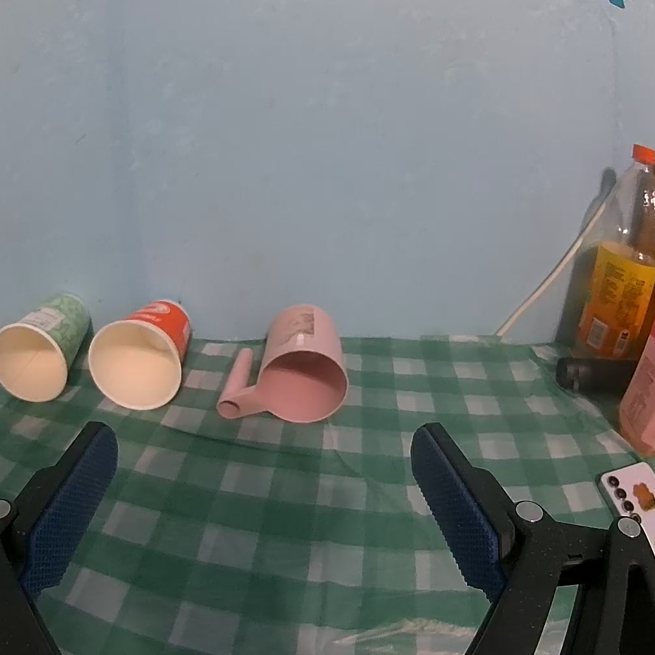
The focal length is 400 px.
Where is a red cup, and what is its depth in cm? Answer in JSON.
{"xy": [142, 361], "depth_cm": 38.9}
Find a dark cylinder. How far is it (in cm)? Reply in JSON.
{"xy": [596, 374], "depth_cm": 31.9}
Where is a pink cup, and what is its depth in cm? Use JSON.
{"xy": [301, 368], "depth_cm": 37.6}
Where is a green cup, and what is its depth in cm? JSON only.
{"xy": [39, 358], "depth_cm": 38.5}
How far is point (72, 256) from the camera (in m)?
0.425
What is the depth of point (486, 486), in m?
0.076
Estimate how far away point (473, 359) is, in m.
0.403
